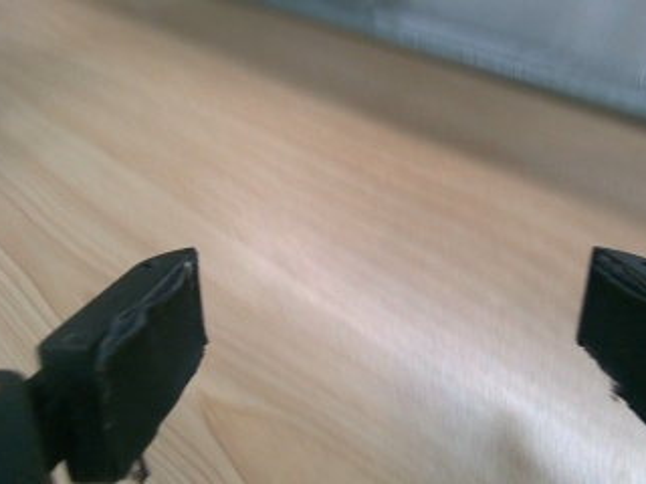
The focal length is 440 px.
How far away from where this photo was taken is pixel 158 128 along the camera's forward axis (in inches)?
9.65

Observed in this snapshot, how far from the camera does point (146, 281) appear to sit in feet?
0.266

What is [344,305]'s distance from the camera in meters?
0.165

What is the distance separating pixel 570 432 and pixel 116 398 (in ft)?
0.412

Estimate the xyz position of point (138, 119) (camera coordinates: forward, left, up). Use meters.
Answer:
(0.252, 0.103, 0.068)

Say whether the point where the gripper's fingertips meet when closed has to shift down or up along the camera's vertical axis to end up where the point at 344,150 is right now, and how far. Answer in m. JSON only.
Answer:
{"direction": "up", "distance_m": 0.051}

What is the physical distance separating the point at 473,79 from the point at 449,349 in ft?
0.486

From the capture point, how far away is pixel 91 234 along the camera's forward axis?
208 mm

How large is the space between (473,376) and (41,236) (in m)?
0.200

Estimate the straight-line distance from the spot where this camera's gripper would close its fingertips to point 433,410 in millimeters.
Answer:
57

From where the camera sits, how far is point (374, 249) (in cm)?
17.6

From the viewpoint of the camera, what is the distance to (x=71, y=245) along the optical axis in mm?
207

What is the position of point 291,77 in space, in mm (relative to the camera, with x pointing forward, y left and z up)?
(250, 17, 93)

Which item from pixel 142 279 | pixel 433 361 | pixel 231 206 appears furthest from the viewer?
pixel 231 206

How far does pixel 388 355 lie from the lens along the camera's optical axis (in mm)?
150

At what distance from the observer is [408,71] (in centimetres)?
23.6

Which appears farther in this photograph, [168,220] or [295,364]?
[168,220]

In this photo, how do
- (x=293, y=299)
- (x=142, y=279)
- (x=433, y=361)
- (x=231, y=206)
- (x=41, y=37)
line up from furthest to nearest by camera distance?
(x=41, y=37)
(x=231, y=206)
(x=293, y=299)
(x=433, y=361)
(x=142, y=279)

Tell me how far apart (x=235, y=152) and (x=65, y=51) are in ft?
0.588

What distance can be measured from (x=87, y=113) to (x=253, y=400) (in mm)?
205

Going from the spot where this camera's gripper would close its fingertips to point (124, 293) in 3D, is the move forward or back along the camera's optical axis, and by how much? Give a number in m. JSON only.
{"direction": "back", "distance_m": 0.035}

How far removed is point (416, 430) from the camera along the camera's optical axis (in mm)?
135

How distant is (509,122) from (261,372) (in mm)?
158

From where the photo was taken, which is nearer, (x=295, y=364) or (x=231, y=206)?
(x=295, y=364)

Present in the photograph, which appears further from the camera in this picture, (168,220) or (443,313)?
(168,220)

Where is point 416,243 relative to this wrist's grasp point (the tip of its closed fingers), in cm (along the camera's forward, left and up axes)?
(6.2, -2.1, 0.6)

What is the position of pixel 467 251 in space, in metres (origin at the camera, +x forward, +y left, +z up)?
(0.167, -0.056, -0.004)
